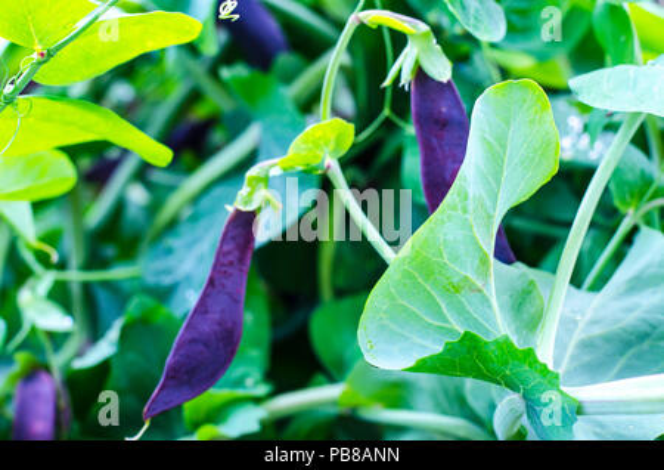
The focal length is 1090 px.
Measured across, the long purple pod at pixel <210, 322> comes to 1.7 centimeters.
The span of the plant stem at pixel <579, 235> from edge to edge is 0.4 centimeters.
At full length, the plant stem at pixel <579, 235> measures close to 7.4 centimeters.
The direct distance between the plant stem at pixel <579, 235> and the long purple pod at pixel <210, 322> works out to 11.1 centimeters.
